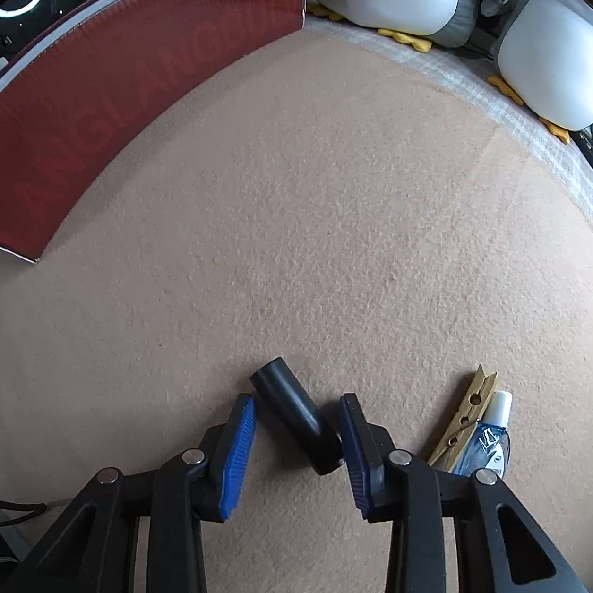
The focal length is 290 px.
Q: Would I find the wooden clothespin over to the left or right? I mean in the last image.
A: right
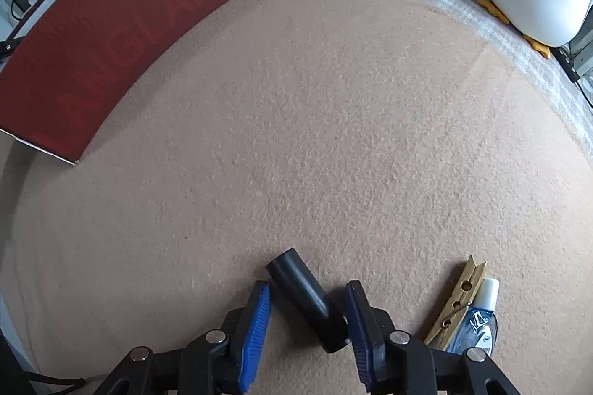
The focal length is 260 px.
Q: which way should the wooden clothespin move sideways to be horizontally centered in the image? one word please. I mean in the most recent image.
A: left
